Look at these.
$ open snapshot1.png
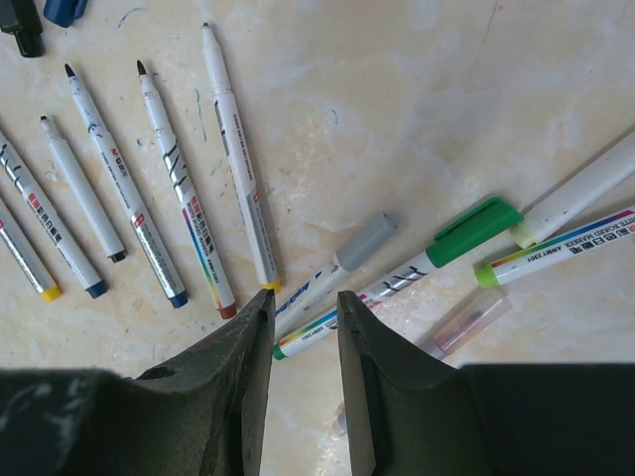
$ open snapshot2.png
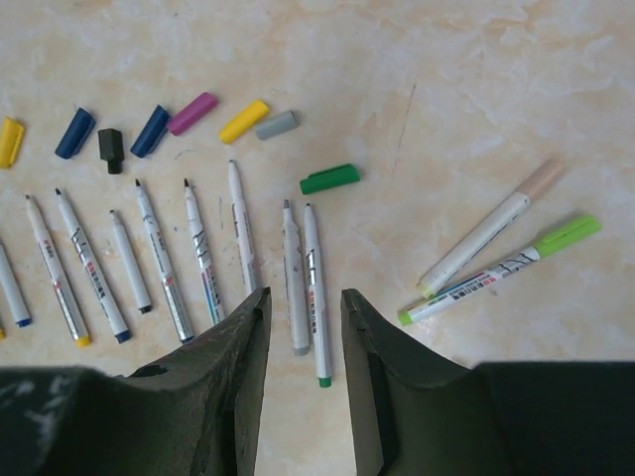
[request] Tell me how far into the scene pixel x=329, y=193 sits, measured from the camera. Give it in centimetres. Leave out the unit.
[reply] 28.1
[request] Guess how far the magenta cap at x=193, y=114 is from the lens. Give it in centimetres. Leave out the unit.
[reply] 28.8
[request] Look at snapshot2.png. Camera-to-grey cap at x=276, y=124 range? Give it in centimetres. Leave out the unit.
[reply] 27.8
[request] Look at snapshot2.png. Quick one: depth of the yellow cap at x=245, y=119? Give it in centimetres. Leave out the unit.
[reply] 28.1
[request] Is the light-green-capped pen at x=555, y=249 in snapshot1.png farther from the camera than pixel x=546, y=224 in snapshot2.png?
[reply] no
